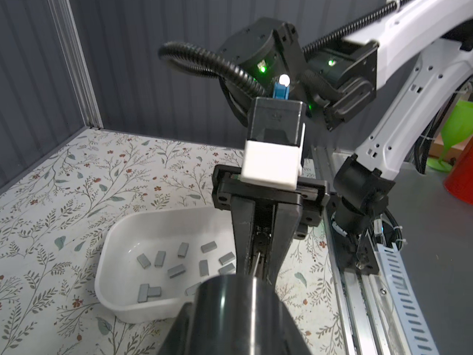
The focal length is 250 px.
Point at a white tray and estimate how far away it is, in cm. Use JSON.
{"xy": [141, 313], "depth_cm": 32.7}
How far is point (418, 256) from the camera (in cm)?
47.8
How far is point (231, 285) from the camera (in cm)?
7.1
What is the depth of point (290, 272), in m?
0.437
